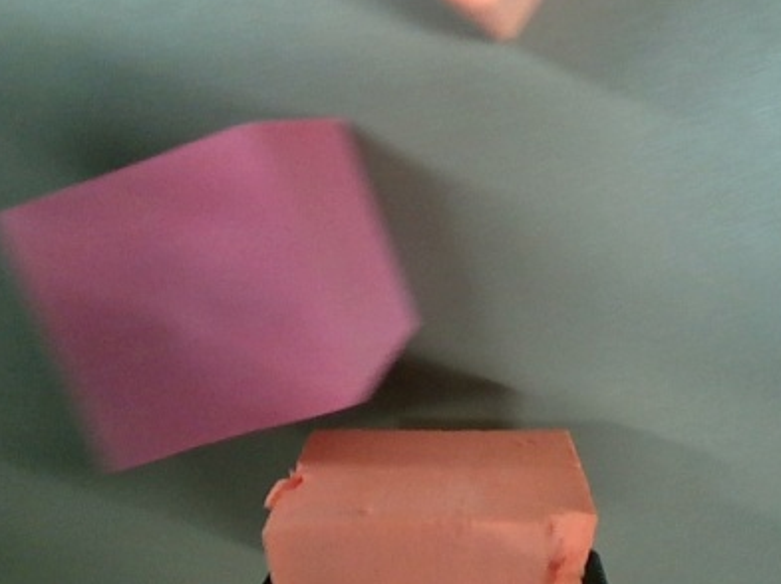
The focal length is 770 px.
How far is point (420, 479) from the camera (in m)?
0.154
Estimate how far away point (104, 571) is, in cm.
22.9
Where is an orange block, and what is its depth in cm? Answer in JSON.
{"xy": [430, 553], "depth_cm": 13.3}
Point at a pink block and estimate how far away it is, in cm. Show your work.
Pixel: (217, 294)
Endpoints: (163, 155), (262, 428)
Apparent size = √((262 - 163)² + (428 - 155)²) = 290 px
Actual size ≈ 5.9 cm
Depth = focal length × actual size / apparent size = 770 × 5.9 / 290 = 15.7 cm
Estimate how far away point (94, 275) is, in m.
0.157
